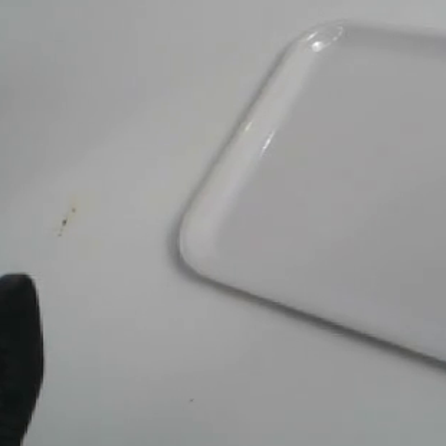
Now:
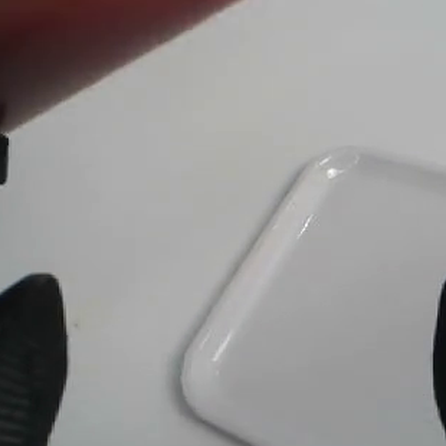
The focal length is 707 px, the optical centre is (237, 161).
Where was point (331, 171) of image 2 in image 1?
[317, 45]
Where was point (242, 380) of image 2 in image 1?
[240, 243]
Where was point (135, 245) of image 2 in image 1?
[127, 133]
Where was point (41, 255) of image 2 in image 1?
[33, 151]
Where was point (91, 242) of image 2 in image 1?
[82, 135]
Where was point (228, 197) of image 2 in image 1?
[216, 81]
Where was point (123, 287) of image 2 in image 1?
[117, 172]
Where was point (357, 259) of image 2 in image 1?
[347, 124]
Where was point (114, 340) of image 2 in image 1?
[112, 220]
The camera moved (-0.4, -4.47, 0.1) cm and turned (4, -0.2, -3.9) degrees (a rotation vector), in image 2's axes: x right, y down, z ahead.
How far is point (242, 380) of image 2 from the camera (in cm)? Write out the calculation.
In image 1: (240, 243)
Lens distortion: small
With the camera's turn undone = (240, 243) rotated by (-4, 0.2, 3.9) degrees = (235, 294)
Shift in y = 294 - 380 = -86 px
Pixels from centre = 294 - 161 = 133 px
Depth = (focal length · move down - pixels from centre · move ahead) / shift = (707 · (-4.47) - 133 · 0.1) / (-86) = (-3160.29 - 13.3) / (-86) = -3173.59 / (-86) = 36.9 cm
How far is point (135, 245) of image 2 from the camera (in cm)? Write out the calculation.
In image 1: (127, 133)
Lens distortion: small
With the camera's turn undone = (127, 133) rotated by (-4, 0.2, 3.9) degrees = (130, 175)
Shift in y = 175 - 245 = -70 px
Pixels from centre = 175 - 161 = 14 px
Depth = (focal length · move down - pixels from centre · move ahead) / shift = (707 · (-4.47) - 14 · 0.1) / (-70) = (-3160.29 - 1.4) / (-70) = -3161.69 / (-70) = 45.2 cm
